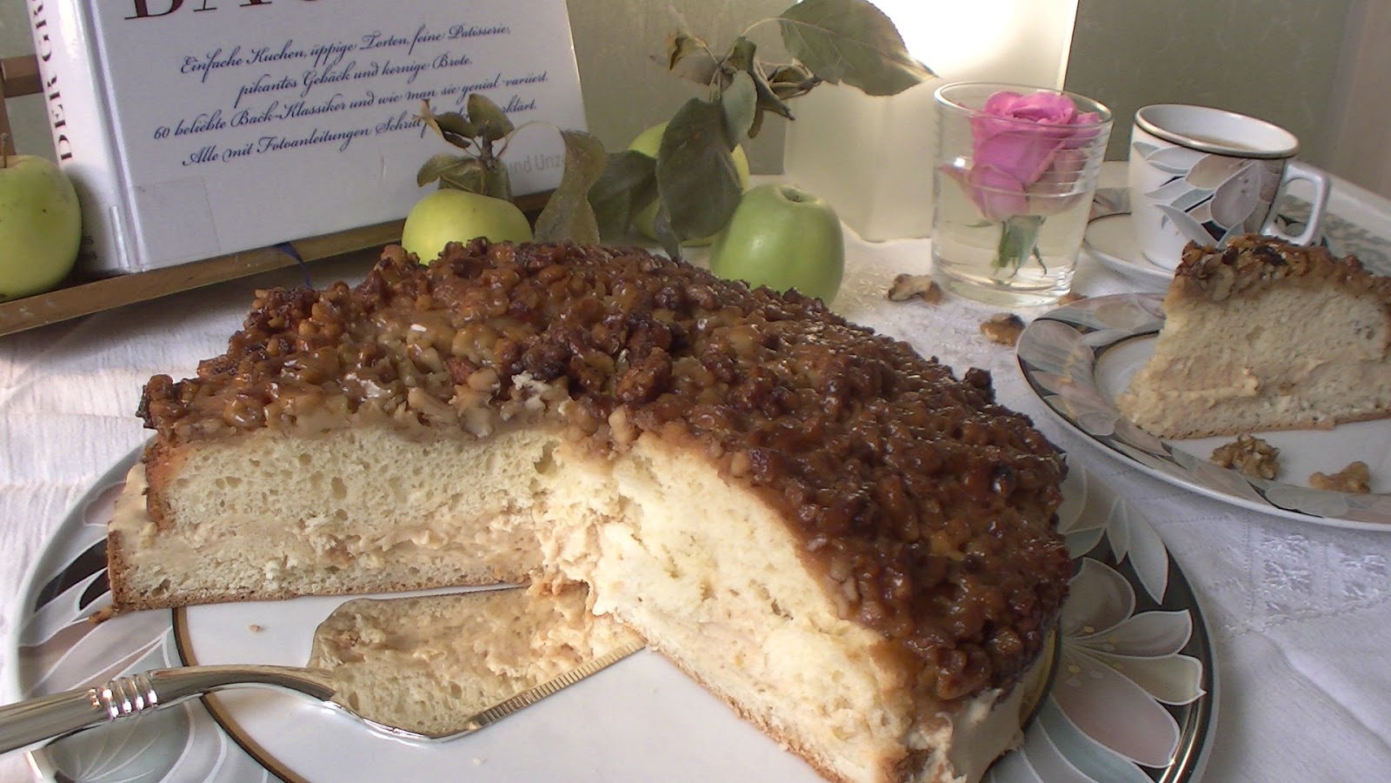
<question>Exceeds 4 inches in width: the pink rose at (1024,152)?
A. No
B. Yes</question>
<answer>A</answer>
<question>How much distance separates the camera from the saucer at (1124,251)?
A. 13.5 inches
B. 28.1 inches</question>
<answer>B</answer>
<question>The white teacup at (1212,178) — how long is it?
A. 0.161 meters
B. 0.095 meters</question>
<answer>B</answer>
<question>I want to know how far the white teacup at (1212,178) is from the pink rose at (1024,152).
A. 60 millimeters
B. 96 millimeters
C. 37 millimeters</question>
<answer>B</answer>
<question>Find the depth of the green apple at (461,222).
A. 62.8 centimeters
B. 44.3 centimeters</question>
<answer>A</answer>
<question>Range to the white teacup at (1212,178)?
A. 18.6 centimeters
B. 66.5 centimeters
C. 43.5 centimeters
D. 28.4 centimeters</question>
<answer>B</answer>
